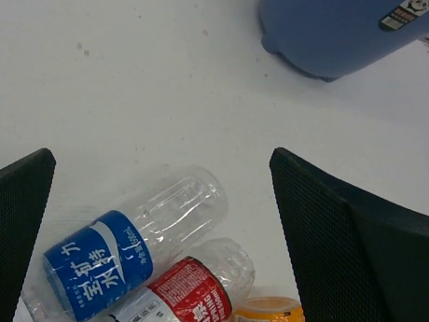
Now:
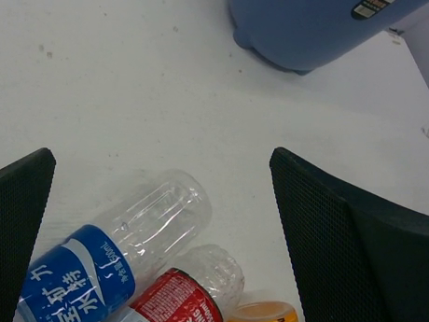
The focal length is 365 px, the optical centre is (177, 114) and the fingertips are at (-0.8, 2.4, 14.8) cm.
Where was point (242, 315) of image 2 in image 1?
[251, 306]
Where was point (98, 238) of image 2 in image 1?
[122, 223]
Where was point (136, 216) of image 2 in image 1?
[157, 205]
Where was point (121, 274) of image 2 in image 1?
[141, 256]
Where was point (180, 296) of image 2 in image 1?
[193, 281]
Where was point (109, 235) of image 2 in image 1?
[132, 221]
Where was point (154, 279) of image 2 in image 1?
[170, 265]
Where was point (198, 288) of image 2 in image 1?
[210, 276]
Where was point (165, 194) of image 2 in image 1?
[185, 188]
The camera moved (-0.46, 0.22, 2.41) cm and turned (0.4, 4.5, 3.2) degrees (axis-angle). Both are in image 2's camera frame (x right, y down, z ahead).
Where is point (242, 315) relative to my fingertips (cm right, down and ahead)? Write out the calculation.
In image 1: (251, 306)
Lens distortion: small, but the parallax is too slight for a reliable depth
Depth by eye ≈ 31.3 cm
Right of the camera ≈ 5.7 cm
Down from the camera ≈ 17.4 cm
From the fingertips = (right, down, depth) - fingertips = (5.7, 17.4, 31.3) - (-0.8, 2.4, 14.8) = (6.5, 15.0, 16.5) cm
Would closing now pinch that exact spot? no
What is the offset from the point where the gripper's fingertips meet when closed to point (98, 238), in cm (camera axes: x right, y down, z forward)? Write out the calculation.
In image 1: (122, 223)
Lens distortion: small
Without the rotation = (122, 223) rotated by (-0.4, -4.5, -3.2) degrees = (99, 231)
Disparity in y = 231 - 238 = -7 px, too small to triangulate
Depth by eye ≈ 26.7 cm
Right of the camera = (x - centre x) × depth / focal length = (98 - 177) × 26.7 / 365 = -5.8 cm
Down from the camera = (y - centre y) × depth / focal length = (238 - 114) × 26.7 / 365 = 9.1 cm
From the fingertips = (right, down, depth) - fingertips = (-5.8, 9.1, 26.7) - (-0.8, 2.4, 14.8) = (-5.0, 6.7, 11.9) cm
Would closing now pinch that exact spot? no
